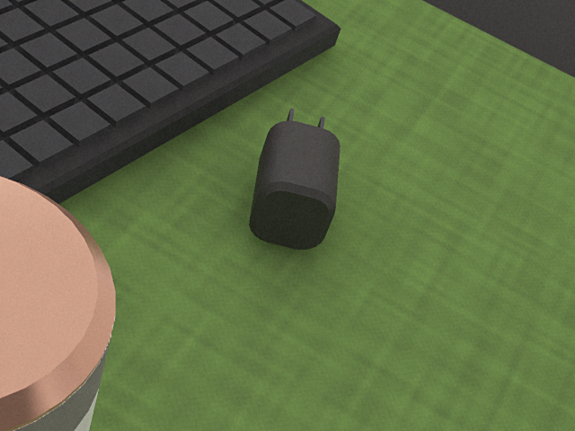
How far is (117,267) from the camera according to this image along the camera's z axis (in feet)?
1.19

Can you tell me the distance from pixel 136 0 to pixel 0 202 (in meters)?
0.26

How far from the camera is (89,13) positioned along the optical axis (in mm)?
436

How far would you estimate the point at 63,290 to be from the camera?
7.66 inches

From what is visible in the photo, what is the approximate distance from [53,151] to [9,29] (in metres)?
0.07

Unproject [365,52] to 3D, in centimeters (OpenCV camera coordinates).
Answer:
(3.7, -7.8, 49.8)

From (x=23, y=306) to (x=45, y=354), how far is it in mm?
11

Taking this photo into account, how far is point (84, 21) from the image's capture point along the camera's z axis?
16.86 inches

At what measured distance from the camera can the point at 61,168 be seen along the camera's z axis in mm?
370

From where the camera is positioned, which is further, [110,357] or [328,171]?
[328,171]

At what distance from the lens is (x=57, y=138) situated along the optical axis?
1.233ft

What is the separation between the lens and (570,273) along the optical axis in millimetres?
424

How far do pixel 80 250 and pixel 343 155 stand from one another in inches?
9.73

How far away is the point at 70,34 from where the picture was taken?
420 millimetres

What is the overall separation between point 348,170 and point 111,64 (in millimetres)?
106

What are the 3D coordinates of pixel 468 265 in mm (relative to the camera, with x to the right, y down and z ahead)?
(72, 20, 412)

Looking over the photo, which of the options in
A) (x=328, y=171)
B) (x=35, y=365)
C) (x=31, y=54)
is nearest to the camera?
(x=35, y=365)

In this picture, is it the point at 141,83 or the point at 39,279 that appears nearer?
the point at 39,279

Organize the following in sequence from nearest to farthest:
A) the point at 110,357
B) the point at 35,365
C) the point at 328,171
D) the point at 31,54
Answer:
1. the point at 35,365
2. the point at 110,357
3. the point at 328,171
4. the point at 31,54

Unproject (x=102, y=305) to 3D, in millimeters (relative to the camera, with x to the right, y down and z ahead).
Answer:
(-35, 17, 196)

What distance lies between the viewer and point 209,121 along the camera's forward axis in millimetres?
432

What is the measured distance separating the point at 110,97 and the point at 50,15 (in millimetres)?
53

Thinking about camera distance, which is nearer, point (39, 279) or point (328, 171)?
point (39, 279)
